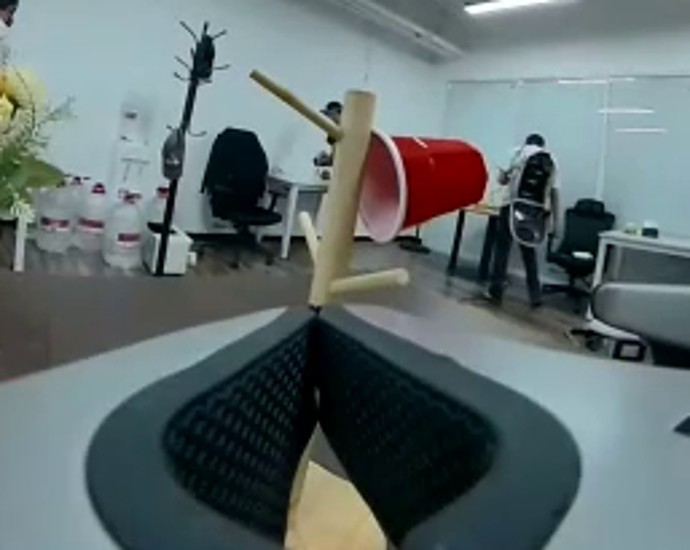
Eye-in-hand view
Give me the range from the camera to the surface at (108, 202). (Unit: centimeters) It's 264 cm away.
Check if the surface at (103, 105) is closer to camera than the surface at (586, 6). yes
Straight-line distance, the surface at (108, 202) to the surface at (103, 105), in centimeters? About 79 cm apart.
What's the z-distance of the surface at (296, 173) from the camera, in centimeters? Estimated at 404 cm.
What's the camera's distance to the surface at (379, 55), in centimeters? I'd say 433 cm.
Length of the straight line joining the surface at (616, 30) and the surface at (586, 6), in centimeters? Straight line: 48 cm.
